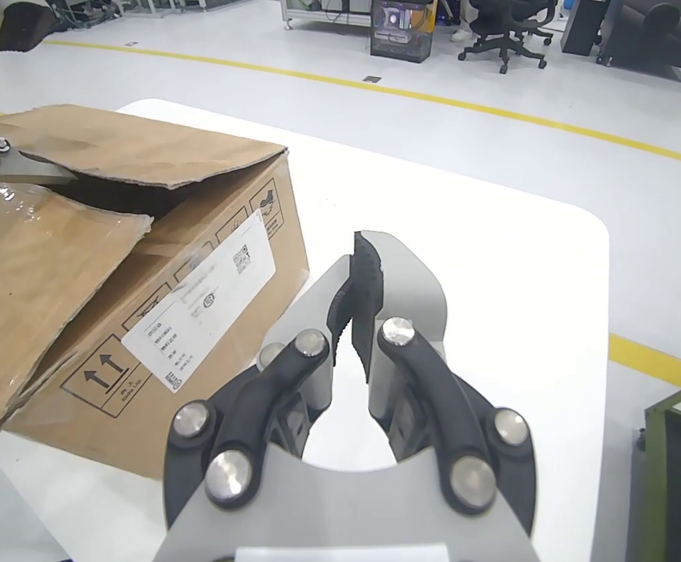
Which is at a greater distance from the camera, the point at 429,52 or the point at 505,19? Answer in a sentence.
The point at 429,52 is more distant.
Which is at a greater distance from the camera, the box at 75,265 or the point at 171,487? Answer in a sentence.
The box at 75,265 is more distant.
Which is at a greater distance from the camera, the point at 622,57 or the point at 435,105? Answer in a sentence.
The point at 622,57 is more distant.
the depth at the point at 206,285? Tell me briefly.
0.229 m, roughly.
How far off is the point at 204,318 from whoever took this picture? Answer in a sentence.
I'd estimate 0.237 m.
